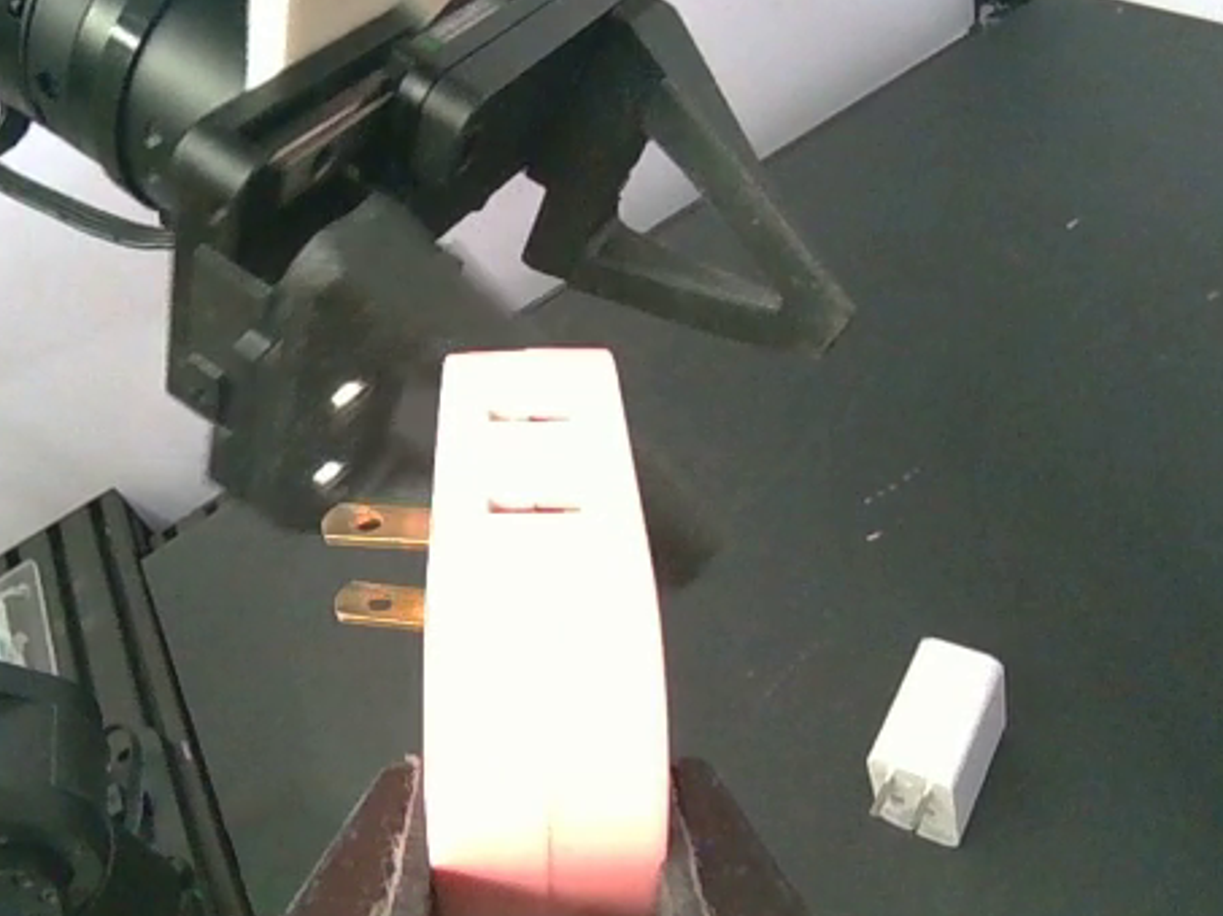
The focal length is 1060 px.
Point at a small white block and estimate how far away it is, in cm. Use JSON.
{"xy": [932, 752], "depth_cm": 34.0}
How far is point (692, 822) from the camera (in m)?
0.08
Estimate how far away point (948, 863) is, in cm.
36.1
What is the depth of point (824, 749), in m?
0.40
